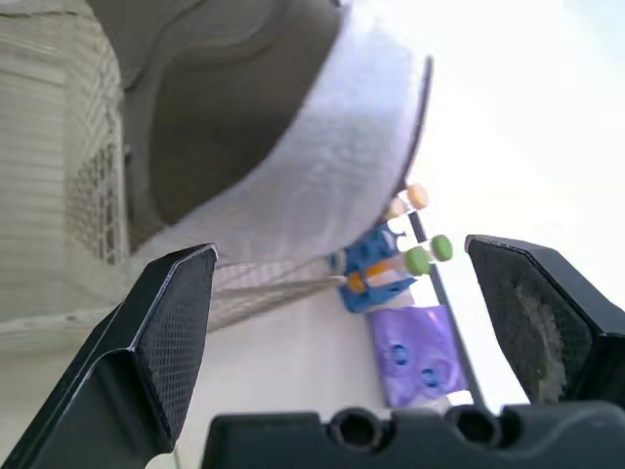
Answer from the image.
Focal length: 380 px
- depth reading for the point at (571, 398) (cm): 6.3
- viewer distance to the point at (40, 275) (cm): 28.8
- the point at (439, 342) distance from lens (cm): 45.0
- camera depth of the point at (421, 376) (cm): 43.4
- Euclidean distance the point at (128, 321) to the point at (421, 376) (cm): 42.9
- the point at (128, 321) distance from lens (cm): 6.4
